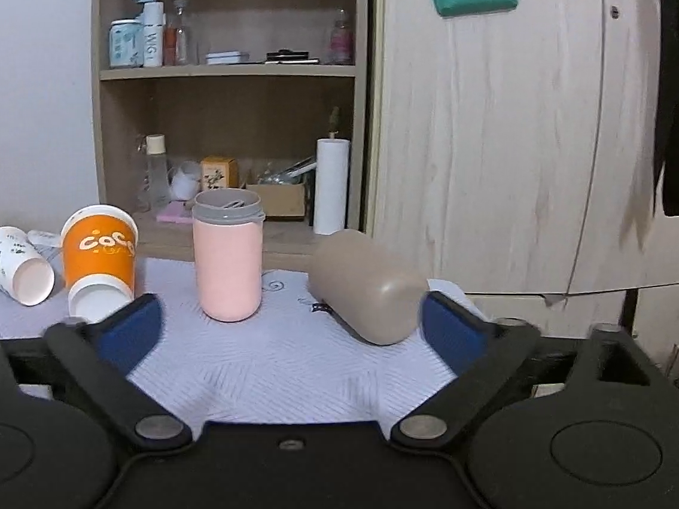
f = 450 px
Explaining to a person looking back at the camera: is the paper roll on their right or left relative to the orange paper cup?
left
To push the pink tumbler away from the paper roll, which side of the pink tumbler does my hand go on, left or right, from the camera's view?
right
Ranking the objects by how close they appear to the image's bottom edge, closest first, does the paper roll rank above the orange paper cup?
no
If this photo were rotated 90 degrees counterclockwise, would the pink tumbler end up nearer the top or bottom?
bottom
